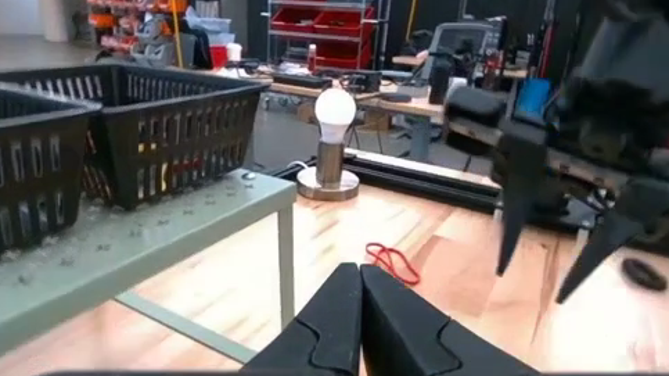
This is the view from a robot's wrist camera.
Query: More than 1.8 m between the camera and pixel x=270, y=154? Answer yes or no.
Result: yes
Query: Checking: how far is pixel x=535, y=328 from my camera right now, in m? Roughly is fine.
Result: 0.40 m
Query: How far away from the viewer does pixel x=527, y=323 sit, in m? Roughly is fine.
Result: 0.41 m
Query: Estimate depth: pixel x=371, y=74. Measure in m. Roughly is fine.
Result: 2.22 m
